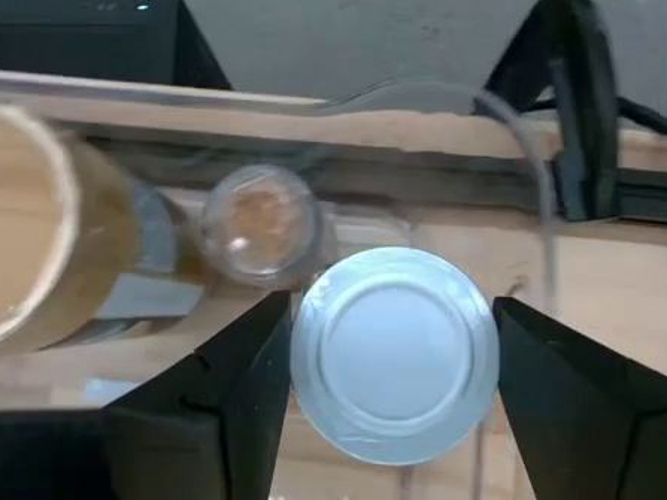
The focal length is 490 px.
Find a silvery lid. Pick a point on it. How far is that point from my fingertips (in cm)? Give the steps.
Where the fingertips would meet: at (397, 318), depth ≈ 10.9 cm
Silvery lid: at (391, 352), depth ≈ 9.9 cm
Ahead = object depth - fingertip depth = 9.9 - 10.9 = -1.0 cm
Right of the fingertips ≈ -0.2 cm
Down from the fingertips ≈ 0.5 cm
Total distance = sqrt(ahead^2 + right^2 + down^2) = sqrt((-1.0)^2 + (-0.2)^2 + 0.5^2) = 1.1 cm
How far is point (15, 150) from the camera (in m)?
0.105
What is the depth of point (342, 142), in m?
0.217
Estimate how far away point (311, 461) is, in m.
0.203
